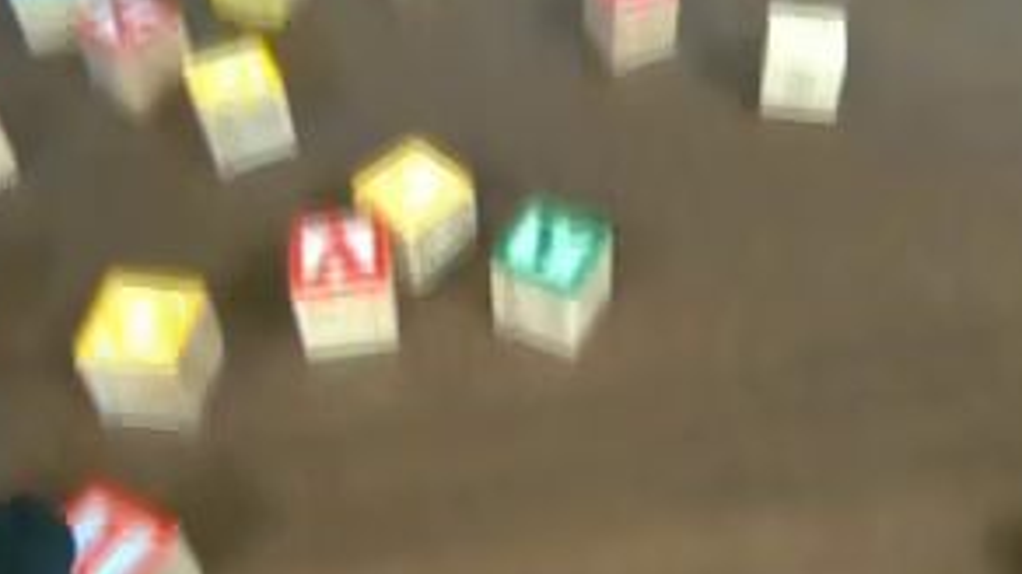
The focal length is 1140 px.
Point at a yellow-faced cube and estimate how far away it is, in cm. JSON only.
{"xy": [411, 187], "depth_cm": 37.9}
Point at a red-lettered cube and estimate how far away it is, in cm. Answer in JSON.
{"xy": [341, 253], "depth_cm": 35.5}
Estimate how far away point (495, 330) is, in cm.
37.4
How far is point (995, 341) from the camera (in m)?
0.38
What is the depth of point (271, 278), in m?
0.39
